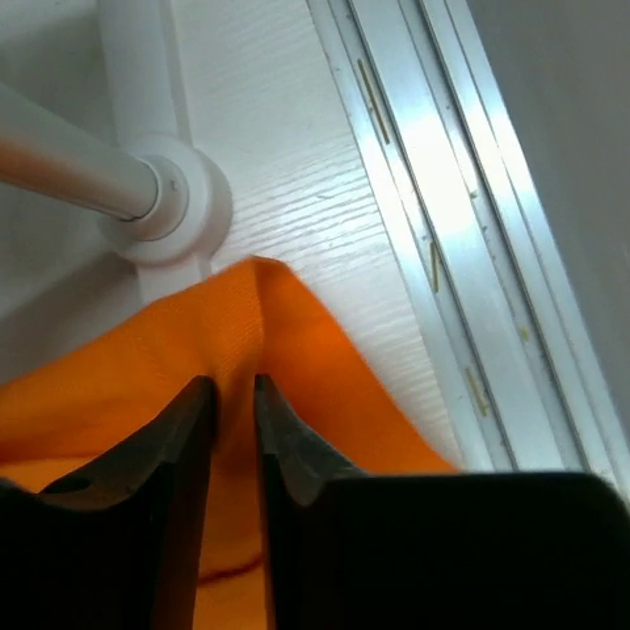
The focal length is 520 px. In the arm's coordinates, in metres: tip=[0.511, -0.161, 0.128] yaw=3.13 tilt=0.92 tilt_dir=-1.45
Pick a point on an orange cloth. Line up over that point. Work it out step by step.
Orange cloth: pixel (247, 322)
Where the gripper would land: (241, 382)
Offset right in the image ≈ 0.001 m
Offset up in the image ≈ 0.019 m
Image right, in the arm's axes = (cos(yaw), sin(yaw)) = (cos(3.13), sin(3.13)) = (-1.000, 0.012)
Image up, in the arm's axes = (-sin(yaw), cos(yaw)) = (-0.012, -1.000)
Move = offset right × image right + offset up × image up = 0.001 × (-1.000, 0.012) + 0.019 × (-0.012, -1.000) = (-0.001, -0.019) m
Target = tip + move = (0.511, -0.161) + (-0.001, -0.019) = (0.510, -0.180) m
Distance to move = √((-0.001)² + (-0.019)²) = 0.019 m
Already lined up (within 0.02 m)? 0.019 < 0.02, so yes
